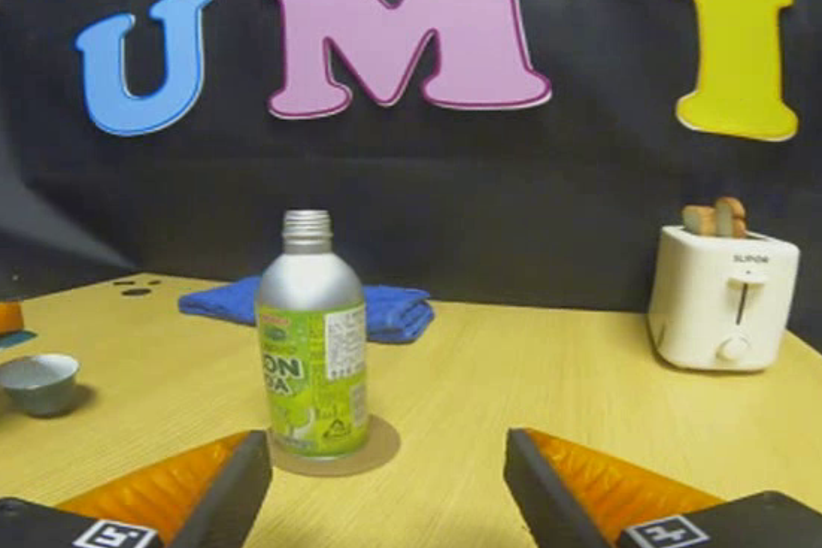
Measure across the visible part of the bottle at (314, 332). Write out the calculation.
Physical size ≈ 6.3 cm
Edges: (256, 336), (365, 330)
Size in pixels = sqrt((365 - 256)^2 + (336 - 330)^2) = 109 px
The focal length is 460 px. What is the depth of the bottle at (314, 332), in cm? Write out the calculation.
Distance from the camera = focal length * physical size / size in pixels = 460 * 6.3 / 109 = 26.6 cm
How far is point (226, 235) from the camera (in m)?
0.701
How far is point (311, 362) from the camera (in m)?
0.249
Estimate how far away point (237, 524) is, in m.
0.101
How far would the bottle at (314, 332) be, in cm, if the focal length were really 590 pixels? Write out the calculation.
Distance from the camera = focal length * physical size / size in pixels = 590 * 6.3 / 109 = 34.1 cm
